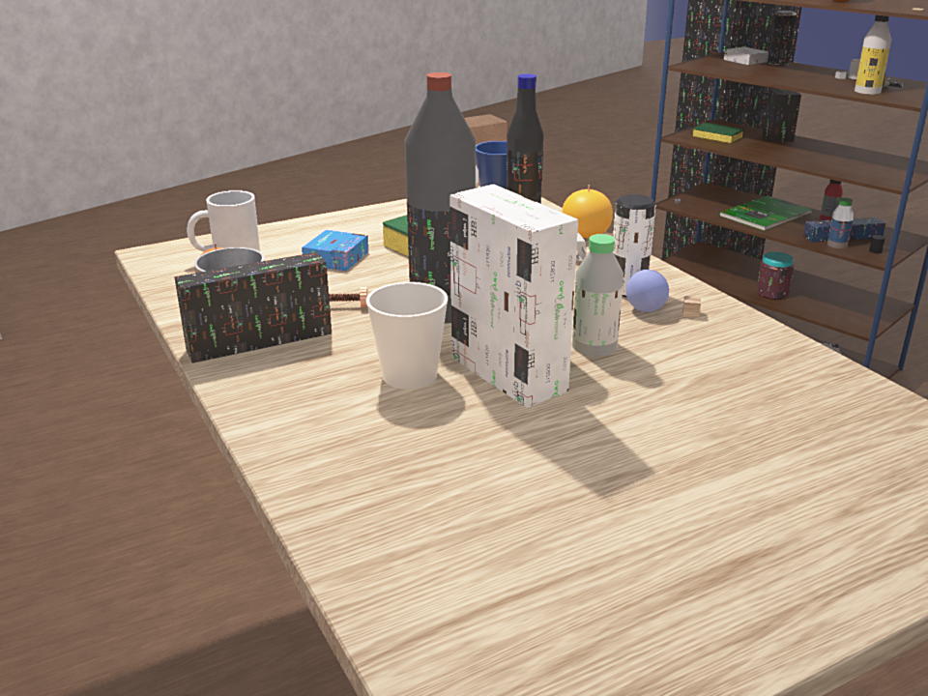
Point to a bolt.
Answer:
(352,297)

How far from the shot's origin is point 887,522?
2.833ft

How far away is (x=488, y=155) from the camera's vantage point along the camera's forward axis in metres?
1.600

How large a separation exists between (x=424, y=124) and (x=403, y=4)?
3.833 meters

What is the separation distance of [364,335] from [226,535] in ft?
3.200

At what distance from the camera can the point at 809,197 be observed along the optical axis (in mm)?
3912

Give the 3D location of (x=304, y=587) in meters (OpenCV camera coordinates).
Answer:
(-0.136, 0.205, 0.802)

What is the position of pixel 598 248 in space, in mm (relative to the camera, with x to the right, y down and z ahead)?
(158, -116, 1097)

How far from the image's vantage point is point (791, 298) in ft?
8.415

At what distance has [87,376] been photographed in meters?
2.602

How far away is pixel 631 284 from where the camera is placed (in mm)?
1236

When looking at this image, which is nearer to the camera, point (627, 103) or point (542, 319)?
point (542, 319)

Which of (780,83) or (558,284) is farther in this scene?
(780,83)

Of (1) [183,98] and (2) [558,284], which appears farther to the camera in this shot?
(1) [183,98]

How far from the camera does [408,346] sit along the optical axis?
3.427ft

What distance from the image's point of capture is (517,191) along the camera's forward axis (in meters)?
1.552

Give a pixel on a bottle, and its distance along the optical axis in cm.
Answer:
(597, 300), 111.2 cm

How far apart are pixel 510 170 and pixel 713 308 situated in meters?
0.450

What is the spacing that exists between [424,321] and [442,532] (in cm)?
26.6
